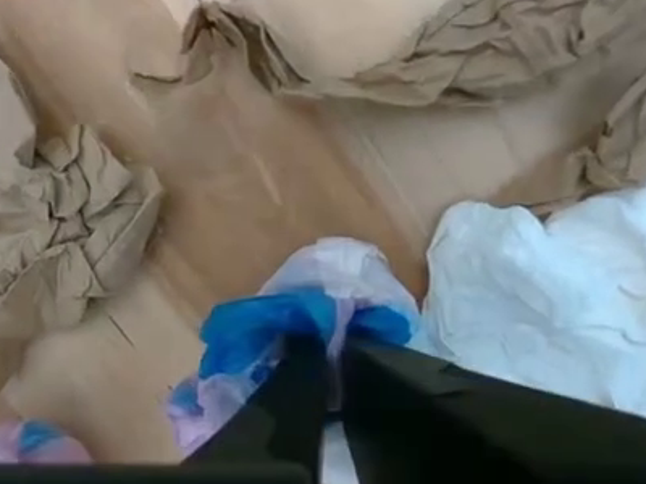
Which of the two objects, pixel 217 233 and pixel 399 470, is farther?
pixel 217 233

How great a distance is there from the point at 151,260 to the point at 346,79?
0.057m

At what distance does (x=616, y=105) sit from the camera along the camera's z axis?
0.101 metres

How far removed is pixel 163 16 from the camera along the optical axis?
107 millimetres

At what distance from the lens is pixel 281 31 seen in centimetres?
10.9

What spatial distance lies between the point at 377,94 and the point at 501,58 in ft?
0.078

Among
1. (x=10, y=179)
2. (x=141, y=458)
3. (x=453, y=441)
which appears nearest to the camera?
(x=453, y=441)

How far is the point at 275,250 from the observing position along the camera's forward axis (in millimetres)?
116

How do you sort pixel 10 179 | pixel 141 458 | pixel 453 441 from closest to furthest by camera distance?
pixel 453 441 < pixel 10 179 < pixel 141 458

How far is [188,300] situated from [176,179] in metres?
0.027

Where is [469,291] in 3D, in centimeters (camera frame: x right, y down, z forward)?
(3.0, 1.0, 11.0)

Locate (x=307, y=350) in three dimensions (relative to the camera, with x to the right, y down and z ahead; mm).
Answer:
(-3, 20, 94)

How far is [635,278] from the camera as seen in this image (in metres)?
0.103

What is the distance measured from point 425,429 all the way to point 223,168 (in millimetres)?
71

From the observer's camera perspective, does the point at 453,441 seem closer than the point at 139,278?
Yes

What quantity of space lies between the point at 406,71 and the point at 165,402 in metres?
0.091

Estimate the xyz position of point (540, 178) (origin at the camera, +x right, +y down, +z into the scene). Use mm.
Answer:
(42, -12, 106)

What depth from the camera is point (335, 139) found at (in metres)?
0.111

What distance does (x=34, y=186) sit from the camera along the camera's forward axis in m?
0.100

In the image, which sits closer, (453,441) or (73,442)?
(453,441)

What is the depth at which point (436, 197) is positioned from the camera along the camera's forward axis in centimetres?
11.4

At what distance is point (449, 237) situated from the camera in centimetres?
11.1

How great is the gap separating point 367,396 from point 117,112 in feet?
0.257
